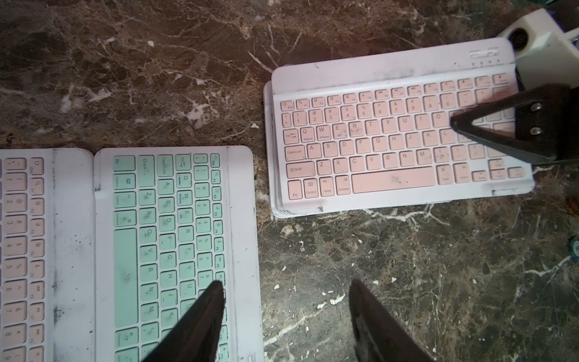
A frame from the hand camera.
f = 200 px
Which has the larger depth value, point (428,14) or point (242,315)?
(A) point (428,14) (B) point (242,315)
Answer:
(A)
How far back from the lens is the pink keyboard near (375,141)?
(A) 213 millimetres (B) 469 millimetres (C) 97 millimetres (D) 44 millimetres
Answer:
(A)
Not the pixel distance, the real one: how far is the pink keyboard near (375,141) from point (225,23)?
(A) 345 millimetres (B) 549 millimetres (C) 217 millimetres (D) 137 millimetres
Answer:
(C)
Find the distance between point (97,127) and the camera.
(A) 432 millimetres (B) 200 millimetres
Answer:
(B)
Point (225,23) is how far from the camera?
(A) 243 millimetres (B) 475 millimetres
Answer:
(A)
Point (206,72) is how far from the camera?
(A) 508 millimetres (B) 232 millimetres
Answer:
(B)
